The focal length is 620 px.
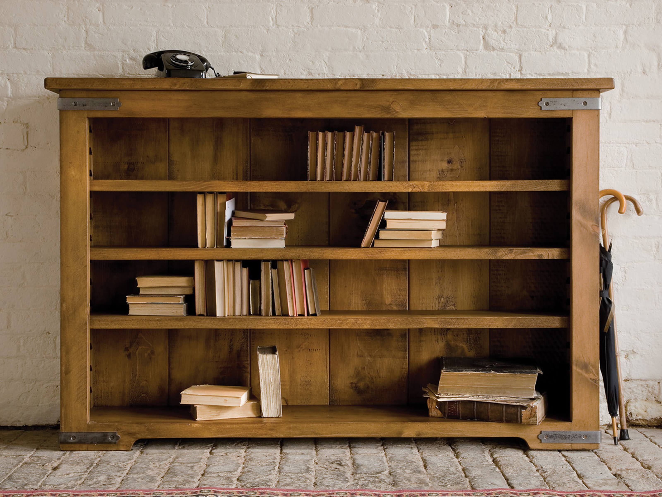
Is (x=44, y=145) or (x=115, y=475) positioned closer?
(x=115, y=475)

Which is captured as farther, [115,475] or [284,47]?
[284,47]

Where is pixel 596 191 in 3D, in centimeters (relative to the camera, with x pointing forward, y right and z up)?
(232, 100, 21)

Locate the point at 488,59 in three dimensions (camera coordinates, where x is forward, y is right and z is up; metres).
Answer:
(2.62, 0.67, 0.80)

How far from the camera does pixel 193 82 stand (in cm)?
229

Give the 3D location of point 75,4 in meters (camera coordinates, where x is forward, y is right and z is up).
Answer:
(2.60, -1.08, 1.03)

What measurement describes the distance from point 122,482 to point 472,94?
184 centimetres

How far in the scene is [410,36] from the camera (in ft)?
8.62

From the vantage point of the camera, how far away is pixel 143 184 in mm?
2312

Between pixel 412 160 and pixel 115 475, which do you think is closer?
pixel 115 475

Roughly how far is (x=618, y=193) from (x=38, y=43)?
2.48 metres

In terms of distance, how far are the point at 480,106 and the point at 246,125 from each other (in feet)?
3.13

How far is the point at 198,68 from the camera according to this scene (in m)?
2.38

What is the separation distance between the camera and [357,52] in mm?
2629

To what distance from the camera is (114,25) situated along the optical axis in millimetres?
2607

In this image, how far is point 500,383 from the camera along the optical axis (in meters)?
2.36

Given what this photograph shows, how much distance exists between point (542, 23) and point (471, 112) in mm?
652

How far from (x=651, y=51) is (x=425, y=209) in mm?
1162

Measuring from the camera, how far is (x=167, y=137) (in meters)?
2.57

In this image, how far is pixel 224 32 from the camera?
2.62 m

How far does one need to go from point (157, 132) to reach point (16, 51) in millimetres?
697
